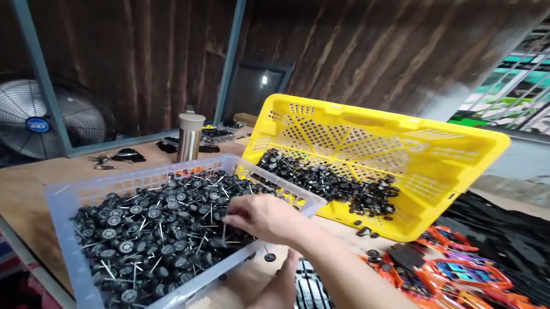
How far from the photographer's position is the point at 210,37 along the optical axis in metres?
1.71

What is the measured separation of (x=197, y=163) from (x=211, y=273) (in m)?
0.34

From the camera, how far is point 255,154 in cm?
60.9

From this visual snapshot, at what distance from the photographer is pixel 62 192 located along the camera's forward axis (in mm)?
245

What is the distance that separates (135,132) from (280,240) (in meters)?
1.71

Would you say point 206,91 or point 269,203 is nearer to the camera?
point 269,203

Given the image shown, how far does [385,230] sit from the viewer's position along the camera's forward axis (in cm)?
57.4

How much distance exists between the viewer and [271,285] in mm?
261

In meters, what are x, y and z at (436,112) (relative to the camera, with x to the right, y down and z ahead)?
(1.164, -0.408, 1.910)

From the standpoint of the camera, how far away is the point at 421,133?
58.3 cm

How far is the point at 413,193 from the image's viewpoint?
619 millimetres

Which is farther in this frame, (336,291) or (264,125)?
(264,125)

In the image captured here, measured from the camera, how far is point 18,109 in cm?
56.8

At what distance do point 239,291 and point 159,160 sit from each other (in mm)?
567

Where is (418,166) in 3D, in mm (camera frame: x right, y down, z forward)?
(373, 47, 660)

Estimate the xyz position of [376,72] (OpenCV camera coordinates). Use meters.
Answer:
(0.746, -0.843, 1.911)

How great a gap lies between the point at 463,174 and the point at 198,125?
0.63m

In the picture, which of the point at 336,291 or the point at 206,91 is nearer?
the point at 336,291

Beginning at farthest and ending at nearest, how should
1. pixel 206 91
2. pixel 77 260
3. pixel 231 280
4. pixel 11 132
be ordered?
pixel 206 91
pixel 11 132
pixel 231 280
pixel 77 260

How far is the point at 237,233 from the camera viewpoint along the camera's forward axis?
30.4 cm

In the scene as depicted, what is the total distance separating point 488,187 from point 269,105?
233.3 centimetres

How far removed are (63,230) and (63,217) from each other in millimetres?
44

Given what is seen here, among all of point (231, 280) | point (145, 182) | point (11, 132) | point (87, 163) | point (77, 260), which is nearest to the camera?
point (77, 260)
